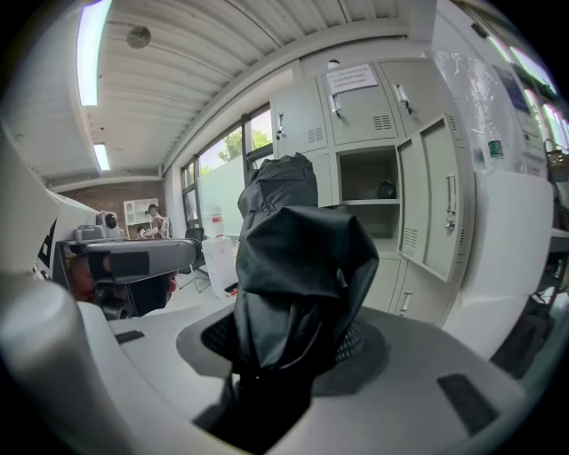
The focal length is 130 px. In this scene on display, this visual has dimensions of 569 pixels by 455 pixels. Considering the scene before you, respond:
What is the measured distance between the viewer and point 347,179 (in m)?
0.848

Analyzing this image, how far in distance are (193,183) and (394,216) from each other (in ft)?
11.529

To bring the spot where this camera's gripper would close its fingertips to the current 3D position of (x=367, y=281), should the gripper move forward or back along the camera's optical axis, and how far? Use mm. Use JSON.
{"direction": "back", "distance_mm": 43}

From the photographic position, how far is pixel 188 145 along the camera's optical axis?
2.096m

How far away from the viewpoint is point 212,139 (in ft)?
6.876

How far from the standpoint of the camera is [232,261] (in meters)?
1.655

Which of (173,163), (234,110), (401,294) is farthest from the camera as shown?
(173,163)

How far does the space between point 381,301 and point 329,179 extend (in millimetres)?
605

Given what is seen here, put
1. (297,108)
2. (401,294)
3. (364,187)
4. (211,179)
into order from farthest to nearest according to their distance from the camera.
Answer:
(211,179) → (364,187) → (297,108) → (401,294)

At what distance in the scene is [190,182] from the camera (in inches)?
112.17

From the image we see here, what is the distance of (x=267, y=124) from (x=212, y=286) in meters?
2.262

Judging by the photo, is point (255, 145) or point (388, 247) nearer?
point (388, 247)

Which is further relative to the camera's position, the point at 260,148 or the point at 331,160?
the point at 260,148

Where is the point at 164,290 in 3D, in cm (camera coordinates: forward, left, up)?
(10.3, 12.2, -6.3)

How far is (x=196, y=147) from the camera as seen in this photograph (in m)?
2.230

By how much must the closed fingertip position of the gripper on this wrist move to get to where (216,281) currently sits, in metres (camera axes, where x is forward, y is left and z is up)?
(1.446, 0.866, -0.629)

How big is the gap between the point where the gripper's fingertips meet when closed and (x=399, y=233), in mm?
556

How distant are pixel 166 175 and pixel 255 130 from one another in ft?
11.156

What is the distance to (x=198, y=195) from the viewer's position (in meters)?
2.609

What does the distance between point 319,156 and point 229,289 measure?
66.77 inches

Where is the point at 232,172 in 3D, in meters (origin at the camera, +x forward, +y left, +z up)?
(1.925, 0.809, 0.860)

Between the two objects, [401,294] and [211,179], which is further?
[211,179]

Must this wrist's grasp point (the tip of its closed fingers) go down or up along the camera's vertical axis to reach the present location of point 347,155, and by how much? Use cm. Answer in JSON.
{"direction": "up", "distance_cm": 37.0}

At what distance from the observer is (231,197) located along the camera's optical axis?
6.614 ft

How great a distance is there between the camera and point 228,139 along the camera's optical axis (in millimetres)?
1903

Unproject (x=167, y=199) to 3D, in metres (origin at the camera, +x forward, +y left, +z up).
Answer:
(3.175, 3.440, 0.844)
